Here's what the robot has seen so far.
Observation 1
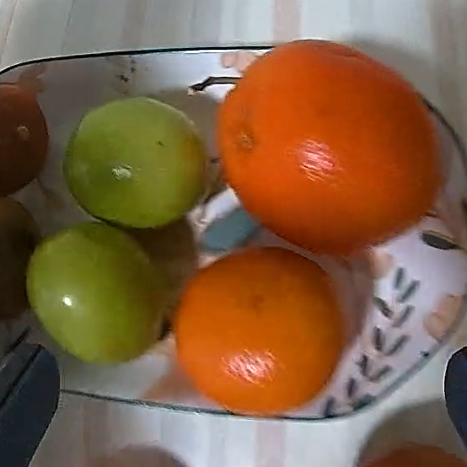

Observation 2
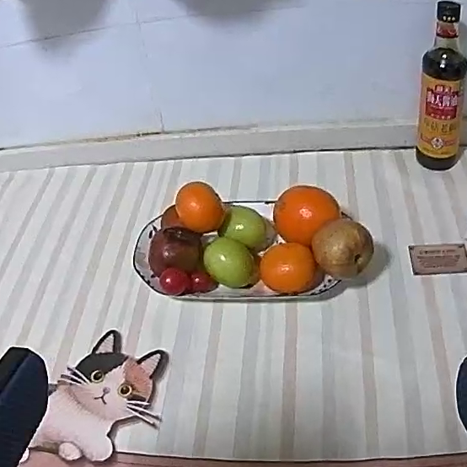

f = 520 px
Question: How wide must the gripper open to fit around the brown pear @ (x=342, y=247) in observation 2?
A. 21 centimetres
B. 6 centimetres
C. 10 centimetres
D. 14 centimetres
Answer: B

